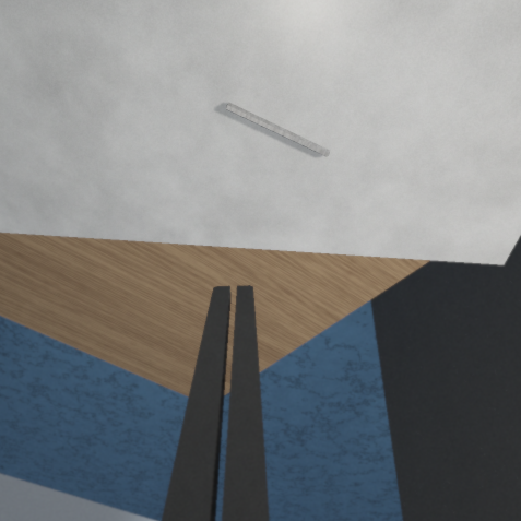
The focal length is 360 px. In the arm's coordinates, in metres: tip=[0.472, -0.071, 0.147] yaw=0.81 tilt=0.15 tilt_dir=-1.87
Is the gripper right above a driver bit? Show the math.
Driver bit: pixel (277, 129)
Where the gripper would land: (270, 141)
Offset right in the image ≈ 0.005 m
Offset up in the image ≈ 0.010 m
Image right, in the arm's axes = (cos(yaw), sin(yaw)) = (cos(0.81), sin(0.81)) = (0.689, 0.724)
Image up, in the arm's axes = (-sin(yaw), cos(yaw)) = (-0.724, 0.689)
Move = offset right × image right + offset up × image up = 0.005 × (0.689, 0.724) + 0.010 × (-0.724, 0.689) = (-0.004, 0.011) m
Target = tip + move = (0.472, -0.071) + (-0.004, 0.011) = (0.468, -0.060) m
Length of the move = √((-0.004)² + 0.011²) = 0.012 m
Lined up (within 0.02 m)? 0.012 < 0.02, so yes
